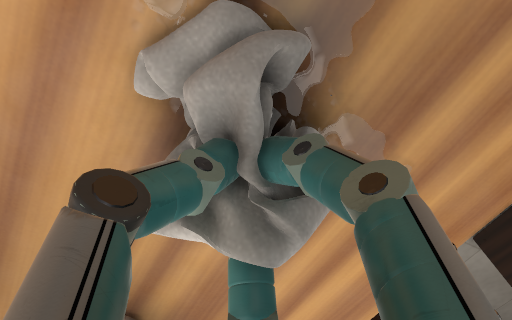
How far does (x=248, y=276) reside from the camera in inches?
4.73

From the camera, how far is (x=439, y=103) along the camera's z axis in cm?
16.9

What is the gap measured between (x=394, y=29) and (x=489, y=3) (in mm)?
41

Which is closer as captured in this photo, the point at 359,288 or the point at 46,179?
the point at 46,179

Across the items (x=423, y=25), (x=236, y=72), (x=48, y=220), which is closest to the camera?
(x=236, y=72)

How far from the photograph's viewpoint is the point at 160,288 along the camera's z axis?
238mm

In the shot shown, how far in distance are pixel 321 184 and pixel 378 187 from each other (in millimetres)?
20

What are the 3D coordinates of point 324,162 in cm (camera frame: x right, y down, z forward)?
(2.0, 0.1, 9.8)

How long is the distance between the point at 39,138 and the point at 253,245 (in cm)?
12.6

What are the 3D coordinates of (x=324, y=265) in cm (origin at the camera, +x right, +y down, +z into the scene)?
(4.8, 7.4, 23.4)

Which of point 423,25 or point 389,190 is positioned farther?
point 423,25

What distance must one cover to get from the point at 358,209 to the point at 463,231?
0.616ft

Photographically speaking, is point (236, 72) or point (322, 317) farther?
point (322, 317)

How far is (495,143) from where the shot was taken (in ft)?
0.60

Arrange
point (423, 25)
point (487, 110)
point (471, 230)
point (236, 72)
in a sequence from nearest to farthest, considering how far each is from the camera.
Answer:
point (236, 72) → point (423, 25) → point (487, 110) → point (471, 230)

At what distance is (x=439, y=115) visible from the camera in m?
0.17

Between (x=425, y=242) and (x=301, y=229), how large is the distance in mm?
65

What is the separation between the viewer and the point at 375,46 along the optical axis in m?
0.15

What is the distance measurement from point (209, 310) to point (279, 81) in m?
0.20

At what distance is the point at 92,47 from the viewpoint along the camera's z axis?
0.14 m

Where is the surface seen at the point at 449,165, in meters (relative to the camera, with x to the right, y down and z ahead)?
(0.111, 0.003, 0.191)

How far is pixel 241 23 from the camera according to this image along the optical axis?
132 millimetres

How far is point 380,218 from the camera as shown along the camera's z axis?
2.84 inches
